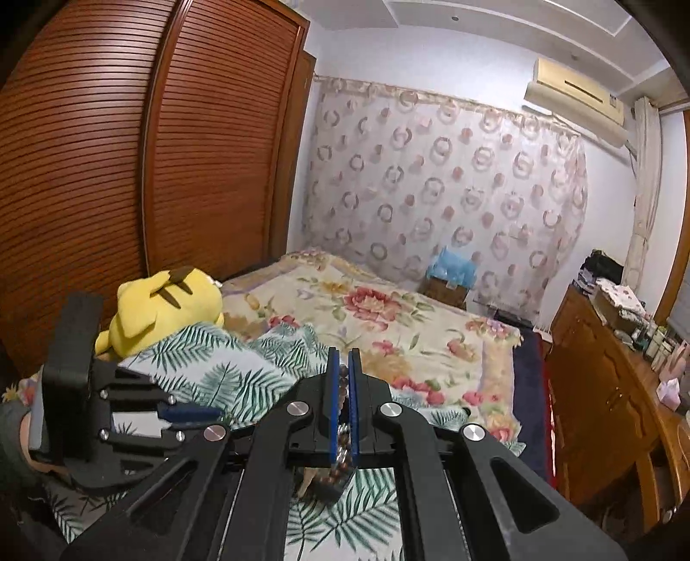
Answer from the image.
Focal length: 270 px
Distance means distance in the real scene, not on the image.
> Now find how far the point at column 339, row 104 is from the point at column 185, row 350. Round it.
2.2 m
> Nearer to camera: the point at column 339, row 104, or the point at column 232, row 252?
The point at column 232, row 252
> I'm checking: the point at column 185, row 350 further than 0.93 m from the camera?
No
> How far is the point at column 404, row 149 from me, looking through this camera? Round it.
1.8 m
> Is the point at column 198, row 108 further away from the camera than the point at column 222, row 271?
No
